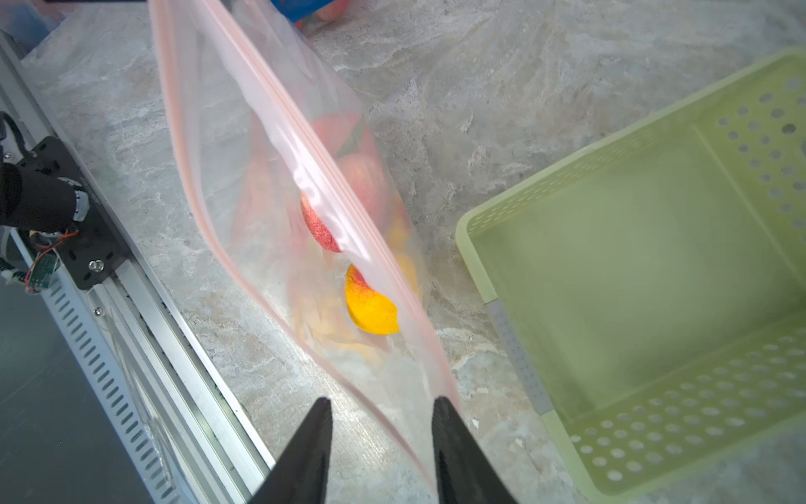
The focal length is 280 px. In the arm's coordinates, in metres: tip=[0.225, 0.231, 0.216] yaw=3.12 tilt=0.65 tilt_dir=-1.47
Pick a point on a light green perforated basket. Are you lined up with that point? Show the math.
Light green perforated basket: pixel (636, 258)
Where the gripper would land if lowered vertically: (404, 340)
Error right in the picture ≈ 0.235 m
Error up in the picture ≈ 0.080 m
Picture right, in the arm's axes = (cos(yaw), sin(yaw)) = (cos(3.12), sin(3.12)) = (-1.000, 0.022)
Picture up, in the arm's axes = (-sin(yaw), cos(yaw)) = (-0.022, -1.000)
Move = error right × picture right + error up × picture up = 0.235 × (-1.000, 0.022) + 0.080 × (-0.022, -1.000) = (-0.237, -0.075) m
New position = tip + move = (0.225, 0.231) + (-0.237, -0.075) = (-0.012, 0.156) m
Length of the move = √((-0.237)² + (-0.075)²) = 0.249 m
Lined up (within 0.02 m)? 0.249 ≥ 0.02, so no
